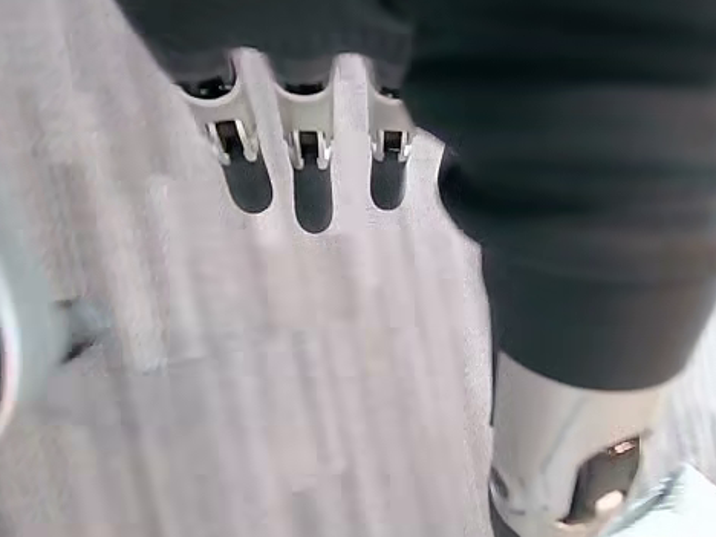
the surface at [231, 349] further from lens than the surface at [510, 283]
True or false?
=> true
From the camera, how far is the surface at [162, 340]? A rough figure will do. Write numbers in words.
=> fifty-three centimetres
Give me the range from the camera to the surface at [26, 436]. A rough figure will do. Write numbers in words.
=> forty-five centimetres
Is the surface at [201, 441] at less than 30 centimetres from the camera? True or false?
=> false
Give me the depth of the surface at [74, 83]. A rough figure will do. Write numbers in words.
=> fifty-two centimetres
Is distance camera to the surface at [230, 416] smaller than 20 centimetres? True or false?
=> false
